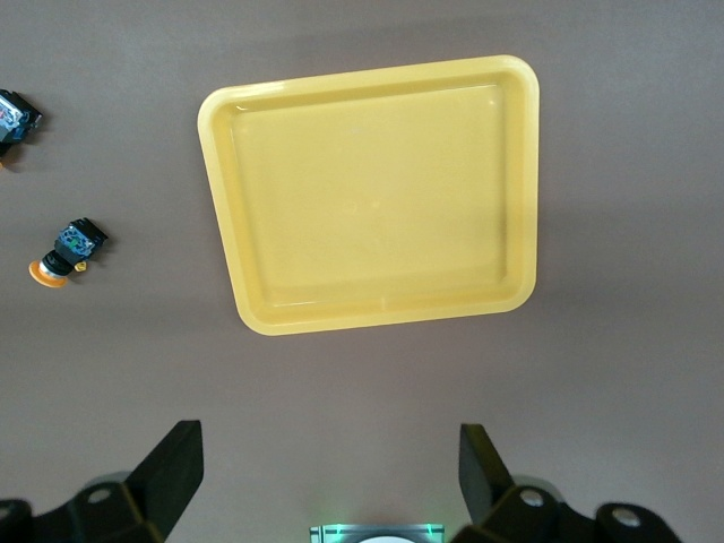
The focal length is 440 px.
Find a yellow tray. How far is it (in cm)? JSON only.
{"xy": [376, 191], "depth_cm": 47.6}
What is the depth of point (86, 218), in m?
0.482
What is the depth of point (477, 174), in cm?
47.0
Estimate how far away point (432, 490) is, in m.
0.612
